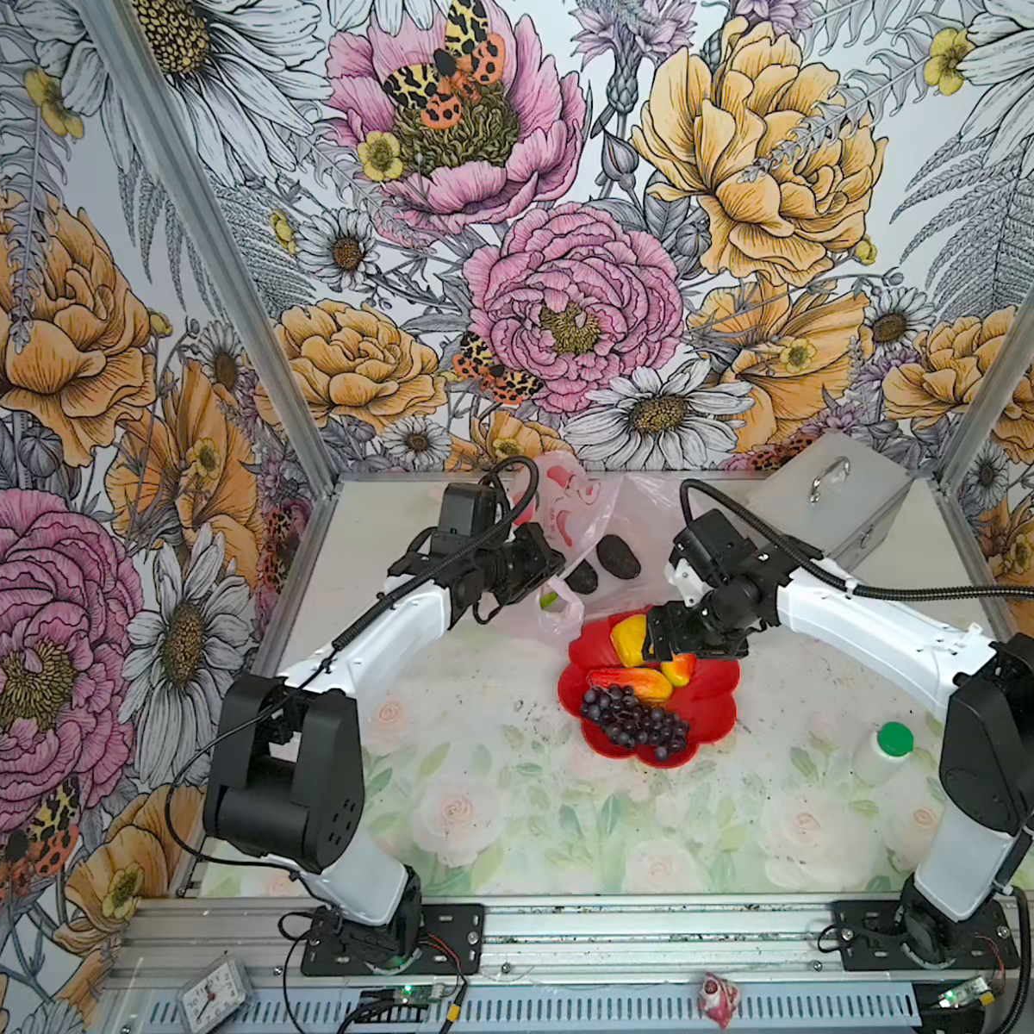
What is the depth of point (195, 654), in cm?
89.1
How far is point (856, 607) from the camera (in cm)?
56.5
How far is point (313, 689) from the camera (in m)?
0.480
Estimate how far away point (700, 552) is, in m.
0.723
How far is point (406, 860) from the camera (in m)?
0.811
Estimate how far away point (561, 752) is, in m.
0.896
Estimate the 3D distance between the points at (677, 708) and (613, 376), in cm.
56.3
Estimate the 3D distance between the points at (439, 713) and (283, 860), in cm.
43.8
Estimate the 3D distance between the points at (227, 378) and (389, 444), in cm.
30.9
